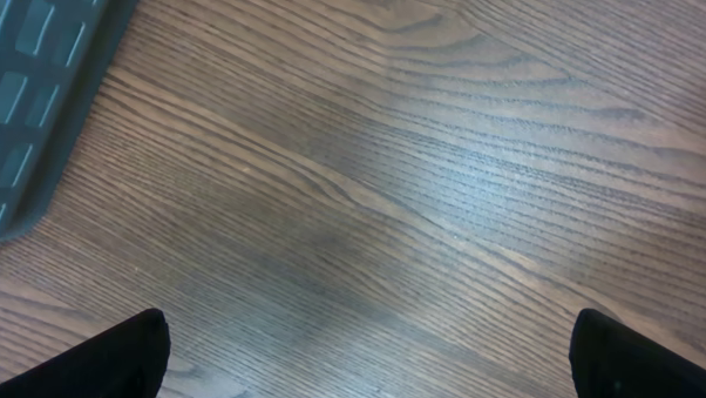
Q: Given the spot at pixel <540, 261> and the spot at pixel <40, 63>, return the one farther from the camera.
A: the spot at pixel <540, 261>
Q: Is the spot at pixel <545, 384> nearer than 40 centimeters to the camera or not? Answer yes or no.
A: yes
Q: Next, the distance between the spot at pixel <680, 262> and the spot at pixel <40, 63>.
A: 39.6 centimeters
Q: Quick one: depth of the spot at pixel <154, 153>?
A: 25.9 centimeters
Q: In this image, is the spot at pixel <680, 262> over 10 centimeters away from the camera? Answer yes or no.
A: yes
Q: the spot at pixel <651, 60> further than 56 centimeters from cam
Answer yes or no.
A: no
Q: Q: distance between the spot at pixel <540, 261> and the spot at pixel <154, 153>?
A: 26.9 centimeters
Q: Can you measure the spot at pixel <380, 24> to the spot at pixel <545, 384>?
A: 26.8 centimeters
